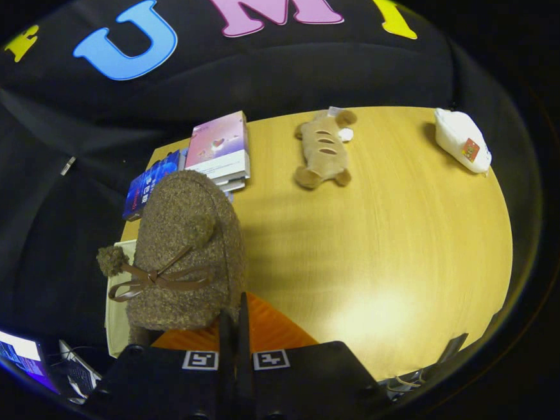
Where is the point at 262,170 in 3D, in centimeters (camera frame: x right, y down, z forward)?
(-4.2, -11.9, 54.3)

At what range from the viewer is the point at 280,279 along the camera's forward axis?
1.295 feet

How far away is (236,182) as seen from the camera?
0.471m

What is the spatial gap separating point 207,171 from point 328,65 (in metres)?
0.525

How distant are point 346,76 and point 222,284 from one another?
2.386 ft

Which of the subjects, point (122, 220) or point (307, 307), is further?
point (122, 220)

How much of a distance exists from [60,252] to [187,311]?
100.9 centimetres

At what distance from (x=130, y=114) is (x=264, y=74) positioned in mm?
540

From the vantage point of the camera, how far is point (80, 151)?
63.4cm

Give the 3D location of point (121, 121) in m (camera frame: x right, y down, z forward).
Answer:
(-0.619, -0.430, 0.603)

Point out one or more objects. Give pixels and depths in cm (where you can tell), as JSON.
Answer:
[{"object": "thin brown ribbon bow", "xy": [153, 280]}, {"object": "yellow wooden counter", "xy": [397, 243], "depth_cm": 36.3}, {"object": "white wrapped packet", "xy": [462, 140]}, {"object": "pale cream panel", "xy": [117, 307], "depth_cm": 26.0}, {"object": "woolly pompom", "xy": [112, 259]}, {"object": "fuzzy brown boucle shoe", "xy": [189, 256], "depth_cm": 11.1}]

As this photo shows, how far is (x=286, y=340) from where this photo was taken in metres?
0.082

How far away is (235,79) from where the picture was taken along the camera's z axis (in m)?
0.530

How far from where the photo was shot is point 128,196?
580 mm

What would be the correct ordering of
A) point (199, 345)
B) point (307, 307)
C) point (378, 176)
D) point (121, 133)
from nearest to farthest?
point (199, 345) < point (307, 307) < point (378, 176) < point (121, 133)

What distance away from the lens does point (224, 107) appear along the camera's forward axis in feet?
2.084

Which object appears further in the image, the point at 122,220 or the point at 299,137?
the point at 122,220

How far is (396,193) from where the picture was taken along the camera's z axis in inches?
16.24
